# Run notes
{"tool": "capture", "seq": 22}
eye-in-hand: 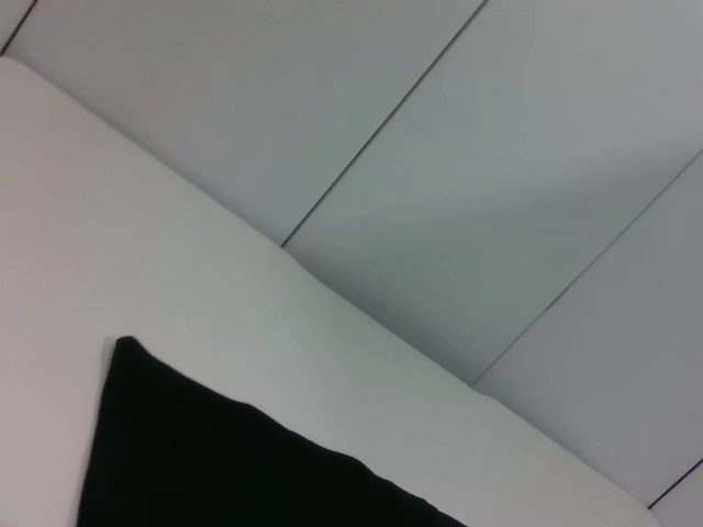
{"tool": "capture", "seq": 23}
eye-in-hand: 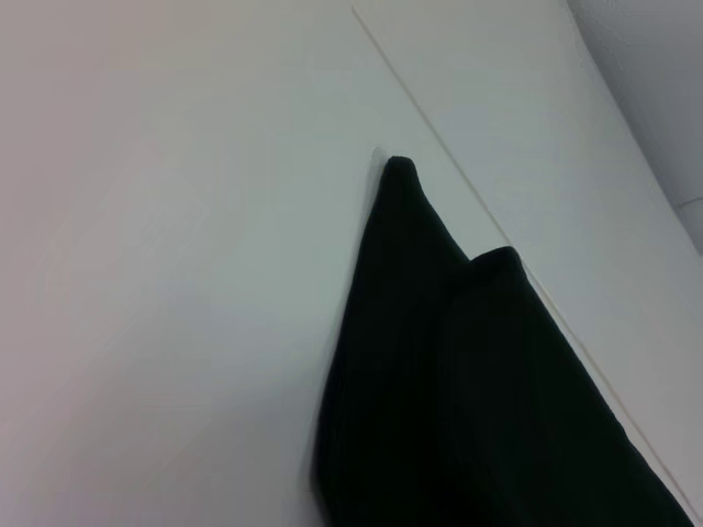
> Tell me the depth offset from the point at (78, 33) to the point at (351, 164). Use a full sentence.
The offset in depth of the point at (351, 164) relative to the point at (78, 33) is 9.6 centimetres.
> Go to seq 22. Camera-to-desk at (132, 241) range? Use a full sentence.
The distance between the lens and the desk at (132, 241) is 57.6 centimetres.
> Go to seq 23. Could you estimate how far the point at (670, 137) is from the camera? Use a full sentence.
In camera coordinates, the point at (670, 137) has a depth of 90.8 centimetres.
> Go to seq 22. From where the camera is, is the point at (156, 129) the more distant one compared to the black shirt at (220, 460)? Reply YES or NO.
YES.
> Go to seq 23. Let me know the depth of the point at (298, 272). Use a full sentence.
In camera coordinates, the point at (298, 272) has a depth of 22.4 centimetres.
